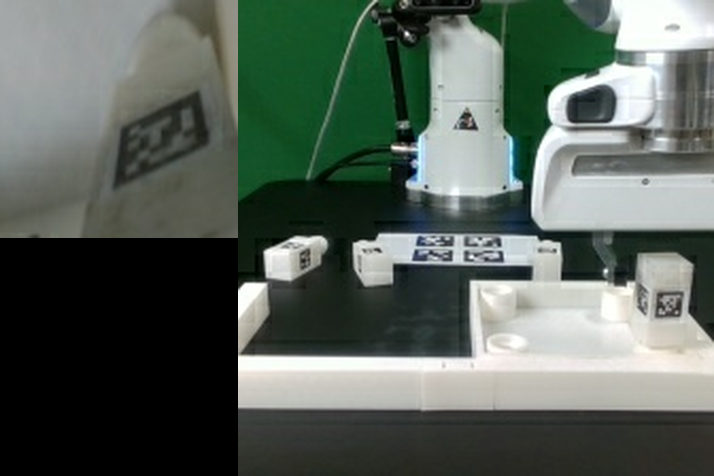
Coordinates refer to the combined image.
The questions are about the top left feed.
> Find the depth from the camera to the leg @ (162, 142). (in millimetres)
88 millimetres from the camera.
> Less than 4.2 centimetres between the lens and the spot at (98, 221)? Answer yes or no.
no
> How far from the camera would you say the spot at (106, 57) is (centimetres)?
The depth is 15.1 centimetres.
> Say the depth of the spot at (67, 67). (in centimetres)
Close to 15.3 centimetres.
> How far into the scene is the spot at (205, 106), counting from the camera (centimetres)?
Around 9.3 centimetres.
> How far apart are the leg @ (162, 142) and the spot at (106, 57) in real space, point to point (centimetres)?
It comes to 6.6 centimetres.
